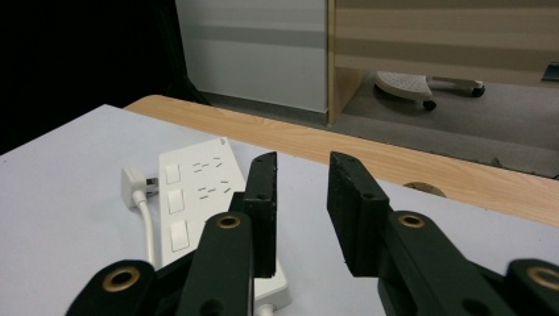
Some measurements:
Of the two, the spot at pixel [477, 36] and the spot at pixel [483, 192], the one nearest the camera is the spot at pixel [483, 192].
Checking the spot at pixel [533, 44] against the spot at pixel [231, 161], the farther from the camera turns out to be the spot at pixel [533, 44].
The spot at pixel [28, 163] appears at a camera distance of 40.0 centimetres.
